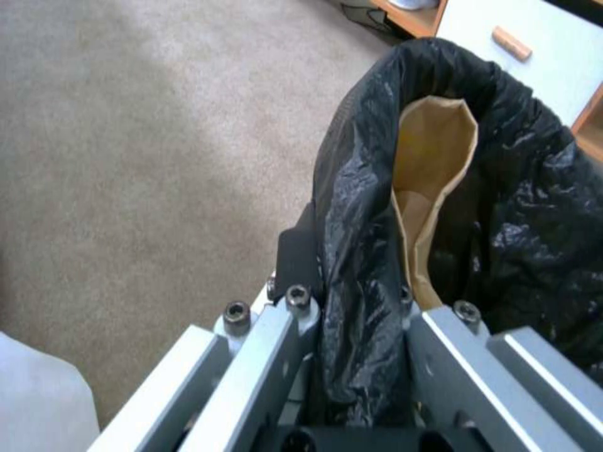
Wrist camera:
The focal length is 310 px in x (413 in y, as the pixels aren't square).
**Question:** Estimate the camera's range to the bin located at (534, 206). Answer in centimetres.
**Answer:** Roughly 19 centimetres.

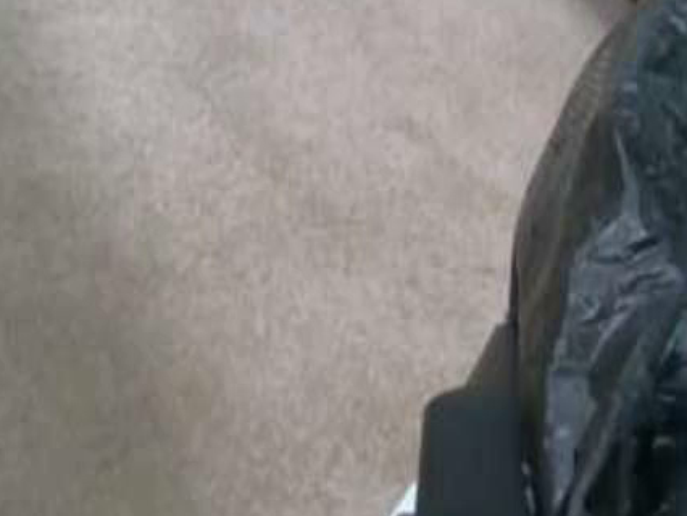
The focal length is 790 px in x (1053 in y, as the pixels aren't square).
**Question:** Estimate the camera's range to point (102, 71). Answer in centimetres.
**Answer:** Roughly 75 centimetres.

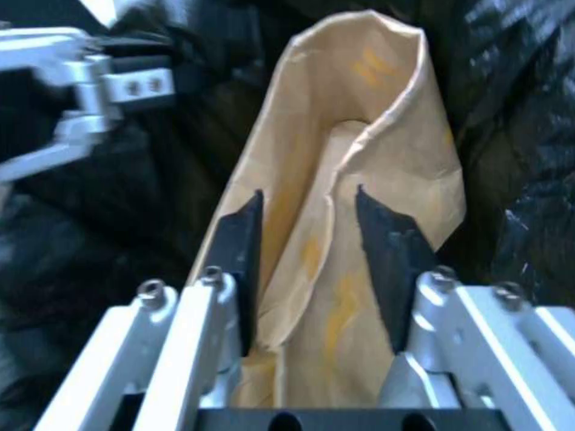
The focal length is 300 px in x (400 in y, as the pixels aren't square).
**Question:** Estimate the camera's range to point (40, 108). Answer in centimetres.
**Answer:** Roughly 12 centimetres.

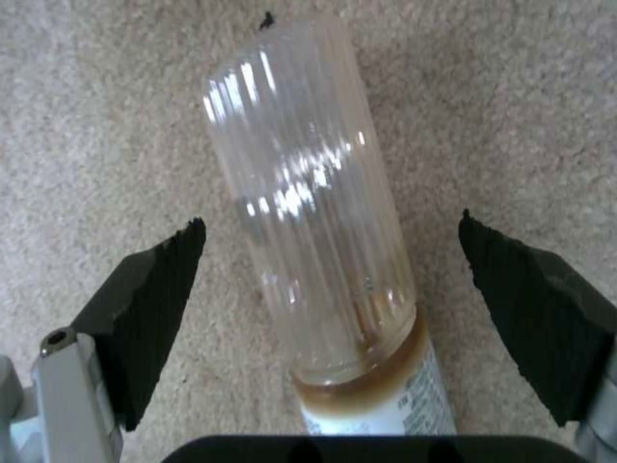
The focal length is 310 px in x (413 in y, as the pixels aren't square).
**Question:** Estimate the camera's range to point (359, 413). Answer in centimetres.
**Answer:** Roughly 10 centimetres.

